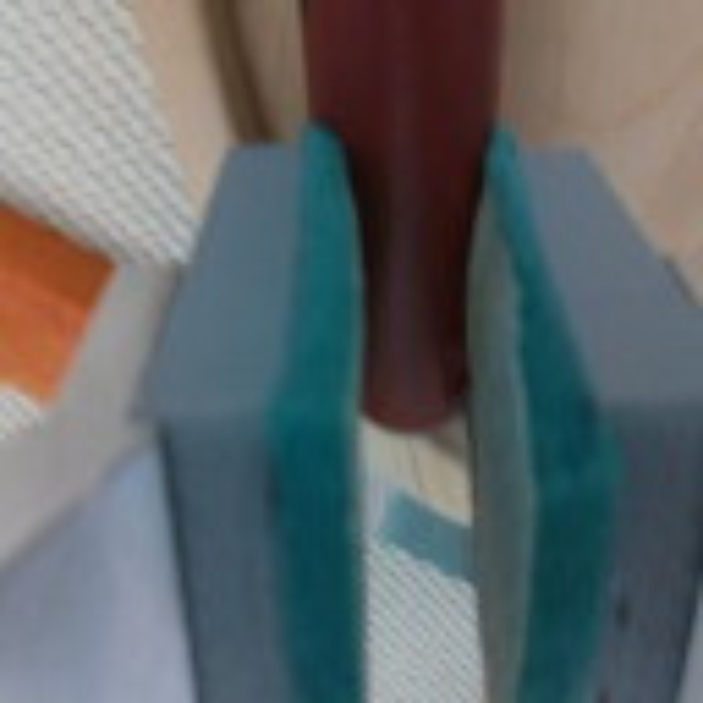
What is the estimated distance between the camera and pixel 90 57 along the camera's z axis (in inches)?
3.07

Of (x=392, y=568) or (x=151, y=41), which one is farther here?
(x=392, y=568)

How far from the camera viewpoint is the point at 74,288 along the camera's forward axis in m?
0.079

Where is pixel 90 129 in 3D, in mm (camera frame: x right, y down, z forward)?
(-31, -21, 81)

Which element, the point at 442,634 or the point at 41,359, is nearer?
the point at 41,359

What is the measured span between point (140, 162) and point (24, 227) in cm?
1.5

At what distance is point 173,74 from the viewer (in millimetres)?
72

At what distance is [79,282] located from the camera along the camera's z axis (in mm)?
80

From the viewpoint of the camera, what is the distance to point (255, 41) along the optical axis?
0.071 meters

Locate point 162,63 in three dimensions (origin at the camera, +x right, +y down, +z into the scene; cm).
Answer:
(-2.0, -2.4, 7.2)

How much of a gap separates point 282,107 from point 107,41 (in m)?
0.022

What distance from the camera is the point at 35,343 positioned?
0.080 meters

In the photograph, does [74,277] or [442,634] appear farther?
[442,634]

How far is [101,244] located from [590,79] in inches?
2.37

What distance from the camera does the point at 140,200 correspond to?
0.277ft

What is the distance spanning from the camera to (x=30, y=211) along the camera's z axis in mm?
83

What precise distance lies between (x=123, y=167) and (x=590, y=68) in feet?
0.181

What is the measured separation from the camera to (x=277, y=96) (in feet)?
0.242

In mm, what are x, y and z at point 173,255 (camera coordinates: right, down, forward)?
(-23, -10, 87)

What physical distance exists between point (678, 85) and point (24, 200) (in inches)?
3.04
